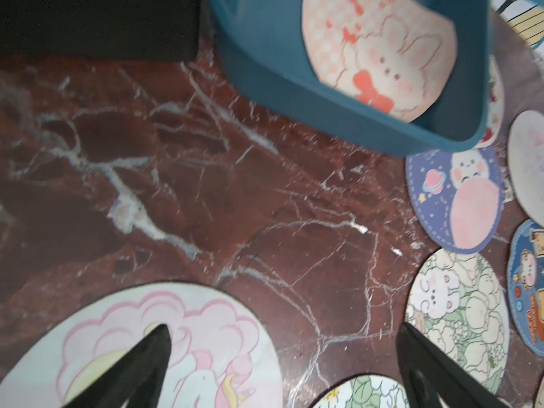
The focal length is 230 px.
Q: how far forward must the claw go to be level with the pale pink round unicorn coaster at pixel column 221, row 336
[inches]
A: Around 1.9 inches
